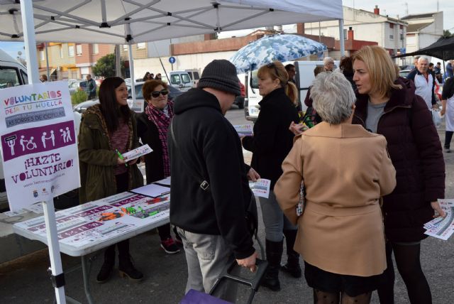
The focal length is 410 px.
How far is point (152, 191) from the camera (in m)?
3.807
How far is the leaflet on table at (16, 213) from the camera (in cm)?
387.9
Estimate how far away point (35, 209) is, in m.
3.766
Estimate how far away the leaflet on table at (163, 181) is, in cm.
411.1
